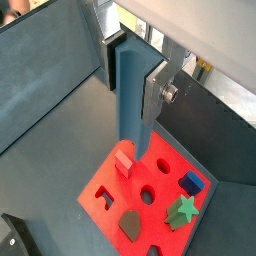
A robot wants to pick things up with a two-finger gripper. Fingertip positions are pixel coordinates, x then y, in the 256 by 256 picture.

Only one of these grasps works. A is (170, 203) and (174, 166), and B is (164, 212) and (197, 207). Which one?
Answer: B

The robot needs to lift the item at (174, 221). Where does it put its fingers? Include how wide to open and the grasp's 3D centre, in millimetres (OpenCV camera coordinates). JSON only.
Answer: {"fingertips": [[173, 192], [189, 231]], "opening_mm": 56, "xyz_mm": [105, 116, 289]}

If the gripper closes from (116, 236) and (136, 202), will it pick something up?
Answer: Yes

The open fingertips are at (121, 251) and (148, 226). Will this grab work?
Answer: Yes

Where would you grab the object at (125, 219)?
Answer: [[116, 213], [143, 233]]

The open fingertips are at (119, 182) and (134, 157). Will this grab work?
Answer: Yes

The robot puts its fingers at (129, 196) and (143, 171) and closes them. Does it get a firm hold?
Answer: No

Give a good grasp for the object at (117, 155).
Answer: [[118, 177], [128, 155]]

